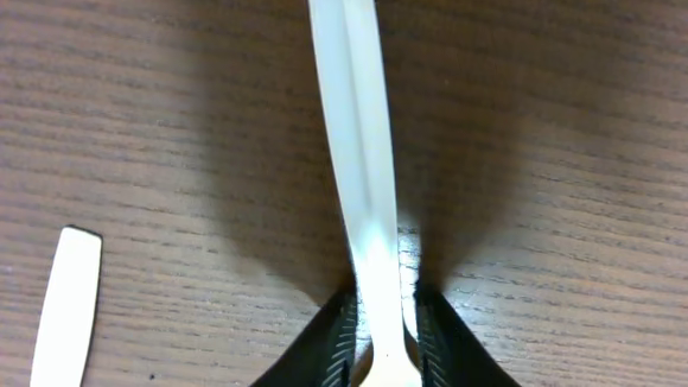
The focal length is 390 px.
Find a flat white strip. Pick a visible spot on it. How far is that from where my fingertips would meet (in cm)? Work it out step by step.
Where the fingertips would meet: at (378, 310), depth ≈ 9.5 cm
Flat white strip: at (65, 304), depth ≈ 9.4 cm
Forward = object depth - fingertip depth = 9.4 - 9.5 = -0.1 cm
Right of the fingertips ≈ -7.7 cm
Down from the fingertips ≈ -0.2 cm
Total distance = √(forward² + right² + down²) = √((-0.1)² + (-7.7)² + (-0.2)²) = 7.7 cm
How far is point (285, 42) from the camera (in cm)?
6.9
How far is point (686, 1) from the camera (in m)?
0.07
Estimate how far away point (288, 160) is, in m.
0.08
